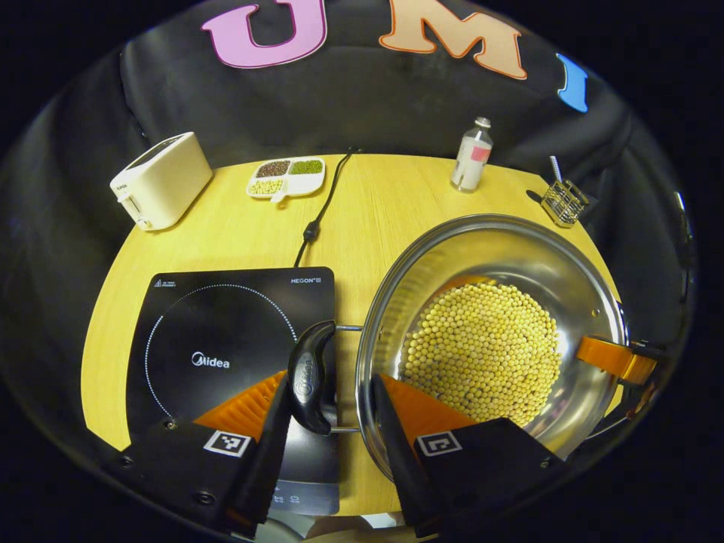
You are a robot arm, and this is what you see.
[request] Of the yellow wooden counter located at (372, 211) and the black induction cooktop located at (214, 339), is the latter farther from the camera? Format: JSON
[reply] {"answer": false}
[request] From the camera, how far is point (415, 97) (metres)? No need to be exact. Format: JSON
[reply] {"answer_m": 0.37}
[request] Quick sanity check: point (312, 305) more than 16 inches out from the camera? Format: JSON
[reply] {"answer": false}
